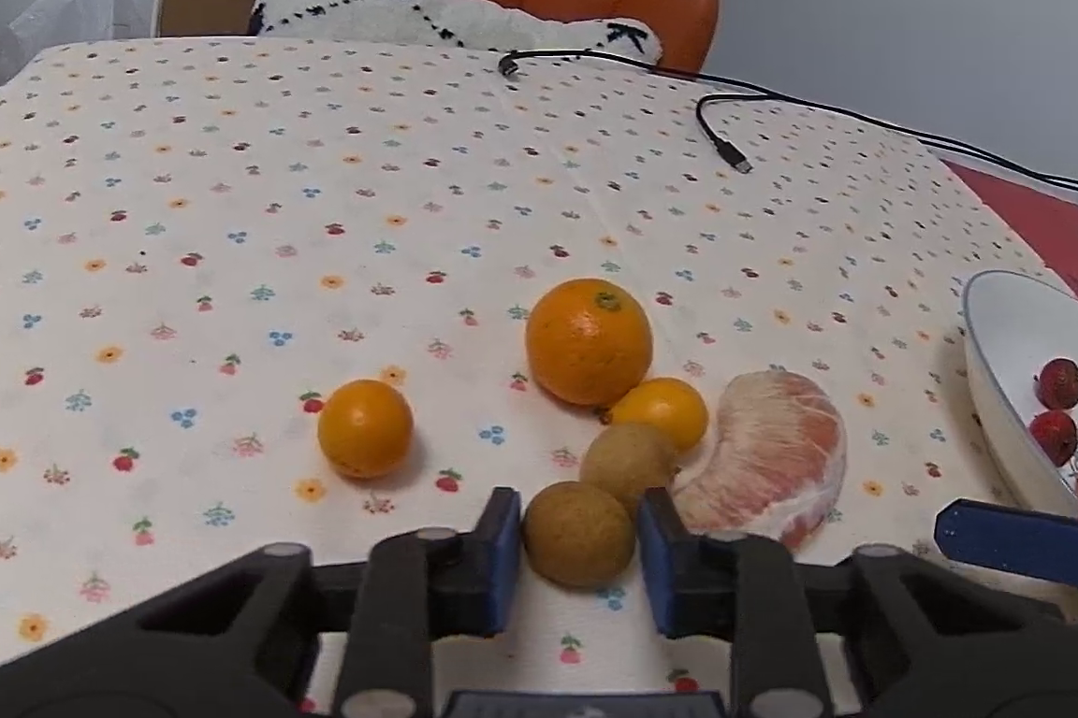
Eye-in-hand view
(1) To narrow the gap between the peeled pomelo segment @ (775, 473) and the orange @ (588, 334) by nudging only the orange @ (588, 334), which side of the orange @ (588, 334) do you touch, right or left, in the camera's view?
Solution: left
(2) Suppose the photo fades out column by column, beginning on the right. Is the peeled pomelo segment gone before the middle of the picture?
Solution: yes
